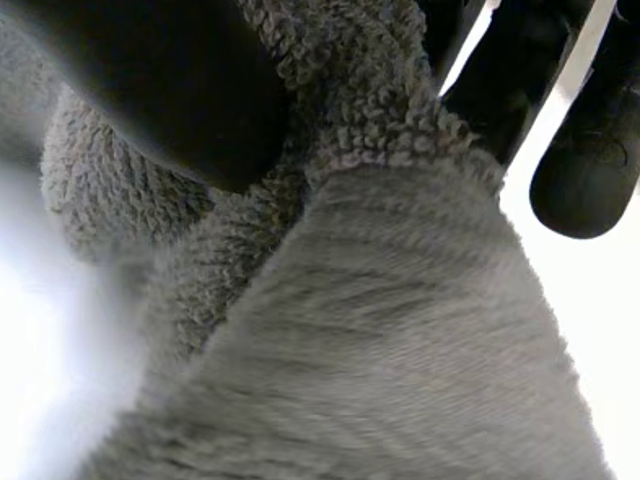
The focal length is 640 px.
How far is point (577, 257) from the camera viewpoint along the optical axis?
575 millimetres

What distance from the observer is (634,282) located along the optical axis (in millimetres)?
596

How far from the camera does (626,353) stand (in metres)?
0.526

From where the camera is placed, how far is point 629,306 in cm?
57.0

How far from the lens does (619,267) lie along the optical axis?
0.598 m
